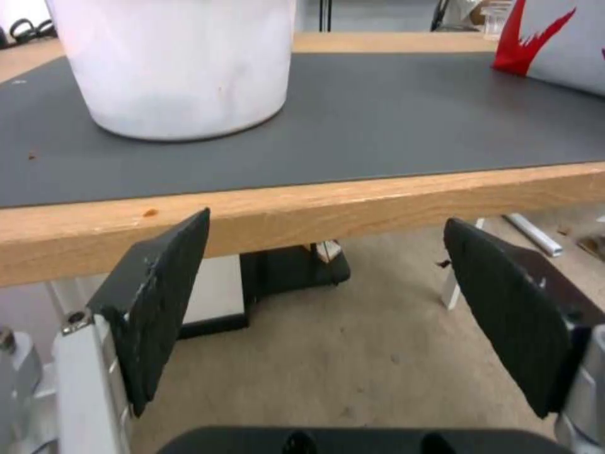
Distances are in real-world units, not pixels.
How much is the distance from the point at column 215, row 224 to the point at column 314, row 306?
1045 mm
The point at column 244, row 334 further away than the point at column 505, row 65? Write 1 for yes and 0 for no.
1
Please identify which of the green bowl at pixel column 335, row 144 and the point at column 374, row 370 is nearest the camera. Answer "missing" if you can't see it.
missing
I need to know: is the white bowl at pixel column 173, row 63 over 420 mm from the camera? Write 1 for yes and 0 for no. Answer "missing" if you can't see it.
0
